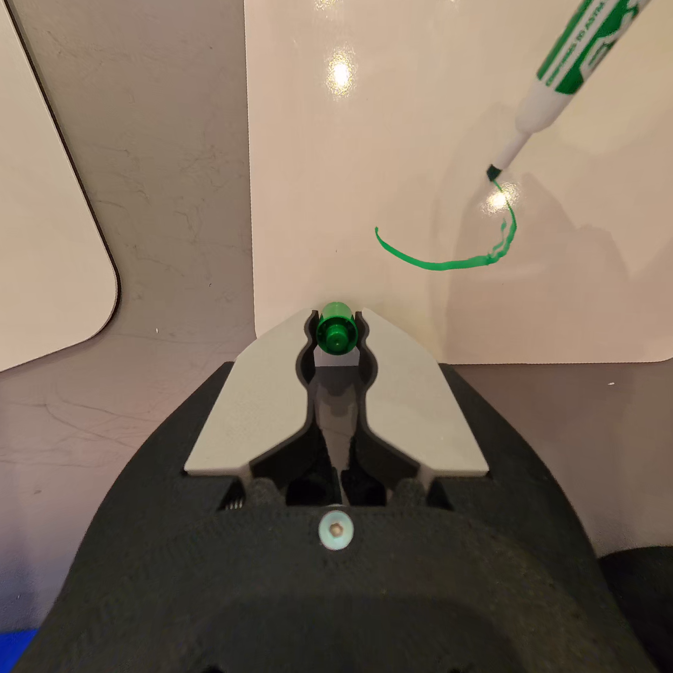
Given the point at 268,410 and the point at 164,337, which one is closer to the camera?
the point at 268,410

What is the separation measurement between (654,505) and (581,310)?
11.5 cm

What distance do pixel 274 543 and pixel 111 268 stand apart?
0.158m

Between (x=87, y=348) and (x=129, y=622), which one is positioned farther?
(x=87, y=348)

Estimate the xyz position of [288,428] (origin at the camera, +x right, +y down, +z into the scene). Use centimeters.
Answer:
(-1.2, 2.3, 7.1)

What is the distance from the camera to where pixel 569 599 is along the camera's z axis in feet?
0.136

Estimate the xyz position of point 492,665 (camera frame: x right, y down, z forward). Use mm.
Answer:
(20, 42, 36)

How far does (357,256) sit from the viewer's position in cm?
14.6

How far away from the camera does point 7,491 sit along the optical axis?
15.3cm

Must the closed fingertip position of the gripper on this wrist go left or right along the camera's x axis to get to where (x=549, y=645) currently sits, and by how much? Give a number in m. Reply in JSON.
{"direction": "right", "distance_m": 0.028}

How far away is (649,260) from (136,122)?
10.63 inches

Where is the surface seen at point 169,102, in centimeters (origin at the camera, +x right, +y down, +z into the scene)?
(-8.4, -11.7, 14.1)

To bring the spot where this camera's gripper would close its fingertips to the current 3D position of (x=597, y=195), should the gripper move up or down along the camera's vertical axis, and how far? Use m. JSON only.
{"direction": "up", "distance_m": 0.061}

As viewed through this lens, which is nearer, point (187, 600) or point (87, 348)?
point (187, 600)

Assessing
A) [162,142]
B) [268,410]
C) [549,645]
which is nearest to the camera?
[549,645]

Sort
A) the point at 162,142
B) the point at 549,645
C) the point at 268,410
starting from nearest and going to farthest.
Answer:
the point at 549,645
the point at 268,410
the point at 162,142

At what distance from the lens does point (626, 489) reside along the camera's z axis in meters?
0.153

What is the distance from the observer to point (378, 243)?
0.476 ft

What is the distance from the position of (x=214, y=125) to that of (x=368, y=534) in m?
0.181

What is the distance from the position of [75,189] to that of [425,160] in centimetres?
17.6

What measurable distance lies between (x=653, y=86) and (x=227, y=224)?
0.729 ft

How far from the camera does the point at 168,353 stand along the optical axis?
0.149 metres

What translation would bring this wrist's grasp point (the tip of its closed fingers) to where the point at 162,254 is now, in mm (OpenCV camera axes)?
(-91, -32, 3)

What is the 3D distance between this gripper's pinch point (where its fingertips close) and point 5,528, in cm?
21.6

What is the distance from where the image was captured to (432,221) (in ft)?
0.473

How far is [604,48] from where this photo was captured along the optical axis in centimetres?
9.0

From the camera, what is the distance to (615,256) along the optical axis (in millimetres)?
145
